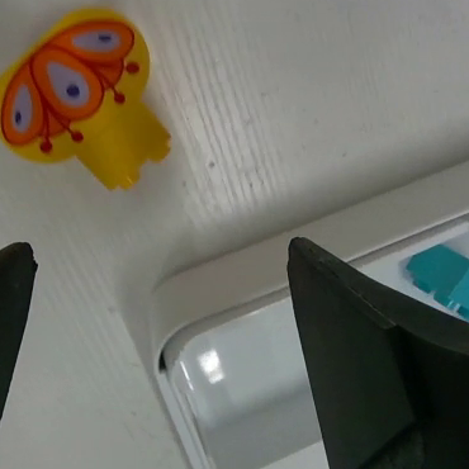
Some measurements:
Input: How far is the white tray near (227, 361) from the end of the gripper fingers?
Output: 11.8 cm
